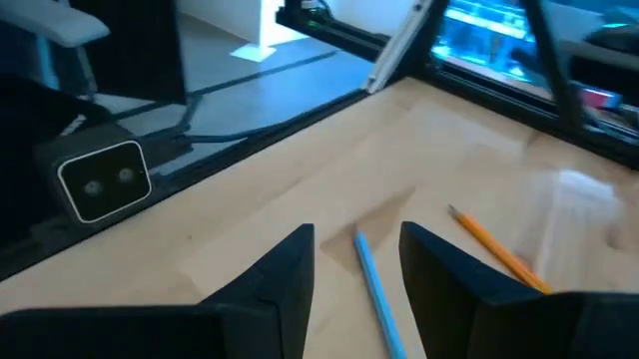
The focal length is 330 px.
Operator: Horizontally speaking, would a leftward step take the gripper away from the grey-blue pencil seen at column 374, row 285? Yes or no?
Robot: yes
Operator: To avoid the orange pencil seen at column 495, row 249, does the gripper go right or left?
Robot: left
